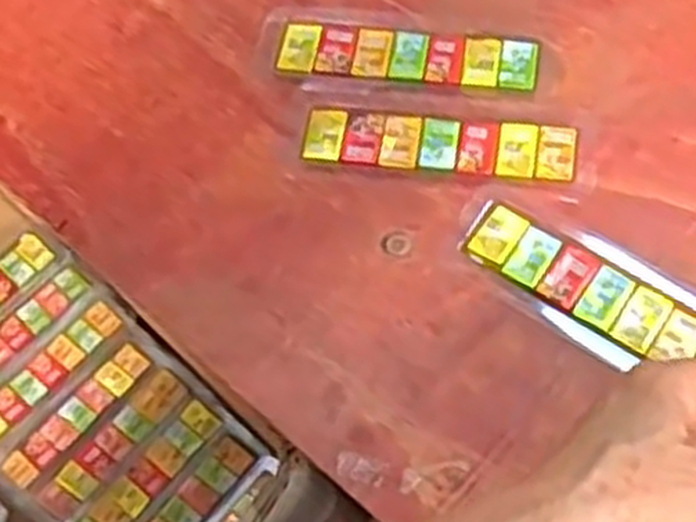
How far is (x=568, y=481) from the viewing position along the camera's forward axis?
28.2cm

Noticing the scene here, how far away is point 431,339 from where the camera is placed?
0.404 metres

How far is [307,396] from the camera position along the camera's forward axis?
0.399 m

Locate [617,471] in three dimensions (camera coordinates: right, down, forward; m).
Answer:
(0.079, 0.062, 0.282)

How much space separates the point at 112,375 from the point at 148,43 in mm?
321

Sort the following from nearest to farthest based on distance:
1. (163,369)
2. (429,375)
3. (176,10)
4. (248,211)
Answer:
(429,375), (248,211), (176,10), (163,369)

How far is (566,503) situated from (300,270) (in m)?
0.182

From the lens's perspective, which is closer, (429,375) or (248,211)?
(429,375)

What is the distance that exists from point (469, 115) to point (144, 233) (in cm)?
15.1

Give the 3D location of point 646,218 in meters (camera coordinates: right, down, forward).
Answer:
(0.127, -0.018, 0.405)

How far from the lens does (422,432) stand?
1.269 feet

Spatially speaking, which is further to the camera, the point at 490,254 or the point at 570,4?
the point at 570,4

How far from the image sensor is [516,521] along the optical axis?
279 mm

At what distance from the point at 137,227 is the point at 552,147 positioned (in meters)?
0.184

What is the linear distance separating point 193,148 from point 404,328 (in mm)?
131

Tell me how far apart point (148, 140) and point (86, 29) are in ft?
0.247

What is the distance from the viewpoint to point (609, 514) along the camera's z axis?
0.906 feet

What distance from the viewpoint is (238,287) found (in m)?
0.428

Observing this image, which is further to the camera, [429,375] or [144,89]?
[144,89]

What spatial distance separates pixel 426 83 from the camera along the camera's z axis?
44.6 centimetres

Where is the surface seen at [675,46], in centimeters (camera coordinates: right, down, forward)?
(15.3, -10.0, 44.1)

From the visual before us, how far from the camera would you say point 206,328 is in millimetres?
421

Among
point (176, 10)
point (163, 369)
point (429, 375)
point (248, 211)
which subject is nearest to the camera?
point (429, 375)
